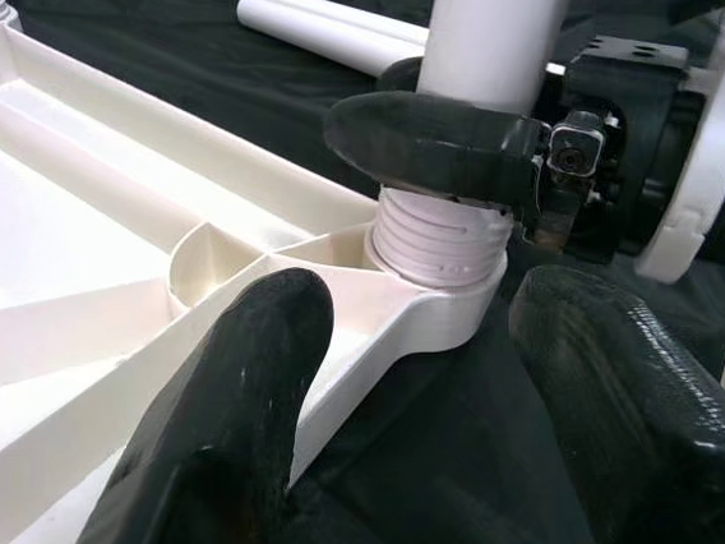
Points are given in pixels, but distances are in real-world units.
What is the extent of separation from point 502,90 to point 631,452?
0.347 feet

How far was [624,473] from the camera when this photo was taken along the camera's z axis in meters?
0.06

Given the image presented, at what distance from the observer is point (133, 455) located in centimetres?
6.1

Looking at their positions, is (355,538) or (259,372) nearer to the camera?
(259,372)

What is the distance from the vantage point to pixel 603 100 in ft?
0.42

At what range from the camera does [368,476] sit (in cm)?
18.6

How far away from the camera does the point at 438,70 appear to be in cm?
14.4

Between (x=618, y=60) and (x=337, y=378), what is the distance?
121mm

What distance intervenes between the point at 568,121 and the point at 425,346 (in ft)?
0.37

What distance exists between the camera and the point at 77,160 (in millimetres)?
237

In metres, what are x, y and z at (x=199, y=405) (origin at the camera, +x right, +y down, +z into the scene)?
(-0.019, 0.016, 0.061)

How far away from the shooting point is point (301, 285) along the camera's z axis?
92 mm

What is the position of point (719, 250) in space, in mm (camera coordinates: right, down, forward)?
(89, -5, 126)

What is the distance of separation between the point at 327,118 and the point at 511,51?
2.11 inches

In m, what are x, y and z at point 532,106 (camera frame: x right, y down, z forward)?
(0.049, -0.048, 0.147)

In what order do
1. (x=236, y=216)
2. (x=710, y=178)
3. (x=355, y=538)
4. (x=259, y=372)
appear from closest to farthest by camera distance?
1. (x=259, y=372)
2. (x=710, y=178)
3. (x=355, y=538)
4. (x=236, y=216)

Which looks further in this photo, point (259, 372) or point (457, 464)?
point (457, 464)

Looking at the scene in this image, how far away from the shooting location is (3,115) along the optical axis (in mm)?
256

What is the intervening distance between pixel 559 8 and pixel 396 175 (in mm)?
61

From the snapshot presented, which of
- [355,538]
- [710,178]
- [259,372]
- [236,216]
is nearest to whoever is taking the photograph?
[259,372]

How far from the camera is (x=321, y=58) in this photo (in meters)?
0.42

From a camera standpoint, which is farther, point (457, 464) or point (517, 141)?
point (457, 464)

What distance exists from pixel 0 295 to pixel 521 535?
212 millimetres
